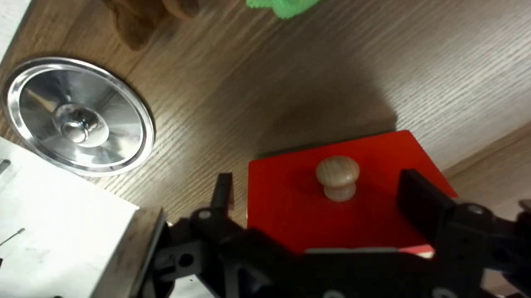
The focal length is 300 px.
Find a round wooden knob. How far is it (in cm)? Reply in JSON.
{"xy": [338, 176], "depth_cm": 16.7}
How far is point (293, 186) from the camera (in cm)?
19.5
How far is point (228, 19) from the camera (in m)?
0.170
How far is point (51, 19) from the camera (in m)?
0.170
